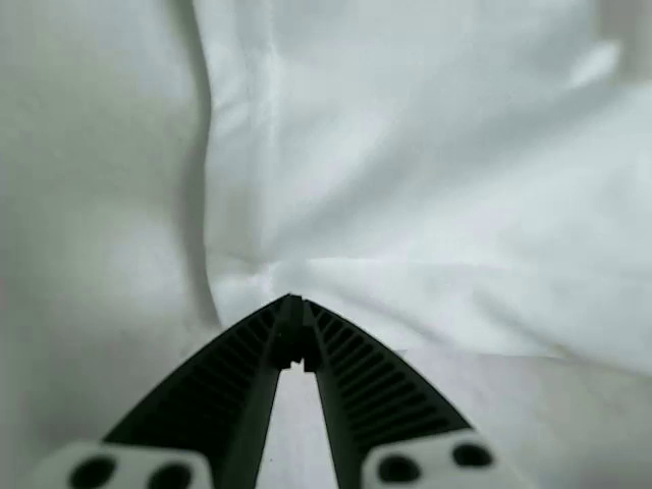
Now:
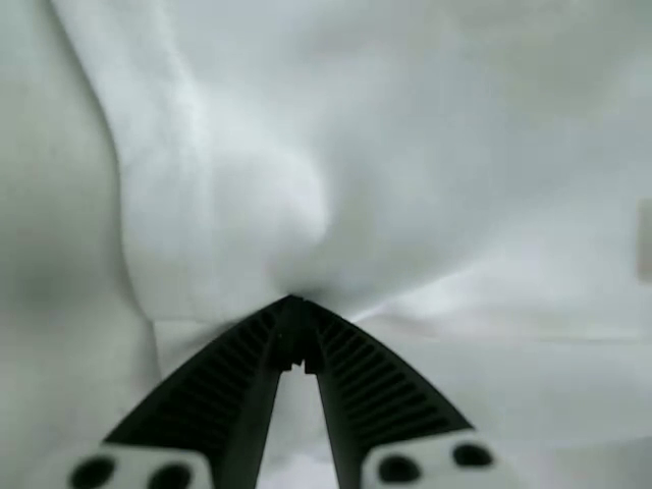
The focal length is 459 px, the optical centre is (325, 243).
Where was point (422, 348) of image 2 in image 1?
[426, 285]
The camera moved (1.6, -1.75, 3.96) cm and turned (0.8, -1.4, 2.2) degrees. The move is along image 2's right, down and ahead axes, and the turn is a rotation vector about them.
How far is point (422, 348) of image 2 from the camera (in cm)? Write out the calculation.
In image 1: (426, 285)
Lens distortion: small
Without the rotation = (426, 285) rotated by (-0.8, 1.4, -2.2) degrees = (440, 288)
Shift in y = 288 - 348 = -60 px
Pixels from centre = 288 - 243 = 45 px
Depth = (focal length · move down - pixels from centre · move ahead) / shift = (459 · (-1.75) - 45 · 3.96) / (-60) = (-803.25 - 178.2) / (-60) = -981.45 / (-60) = 16.4 cm
